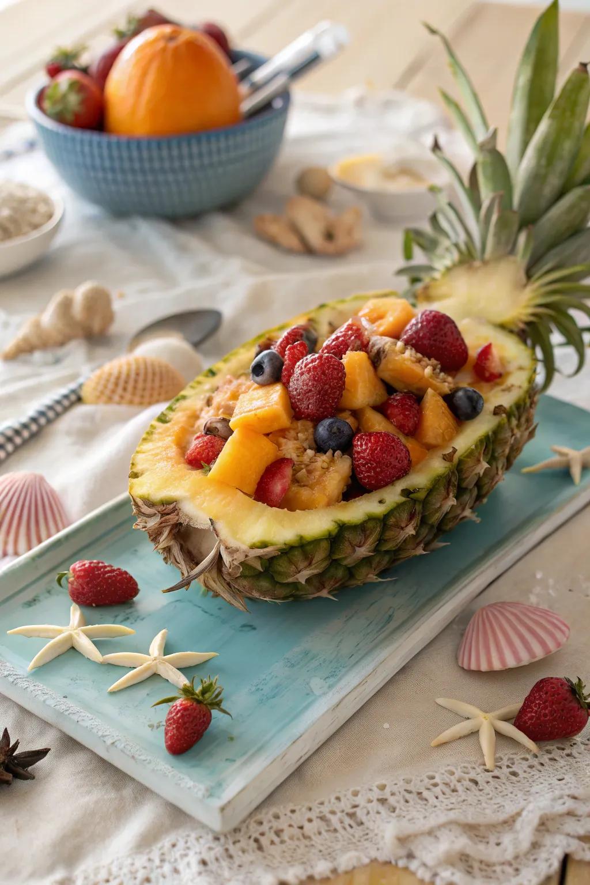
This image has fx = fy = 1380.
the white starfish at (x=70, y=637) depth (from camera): 56.1 centimeters.
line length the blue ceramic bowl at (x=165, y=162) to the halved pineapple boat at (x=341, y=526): 35.8 centimeters.
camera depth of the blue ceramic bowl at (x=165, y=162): 82.8 centimeters.
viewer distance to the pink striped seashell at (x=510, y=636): 57.0 centimeters.
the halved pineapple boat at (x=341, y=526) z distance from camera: 54.8 centimeters.
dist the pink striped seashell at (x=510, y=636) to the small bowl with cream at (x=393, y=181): 42.4 centimeters.
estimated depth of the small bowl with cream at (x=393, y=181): 91.0 centimeters.
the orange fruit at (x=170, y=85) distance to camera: 81.3 centimeters.
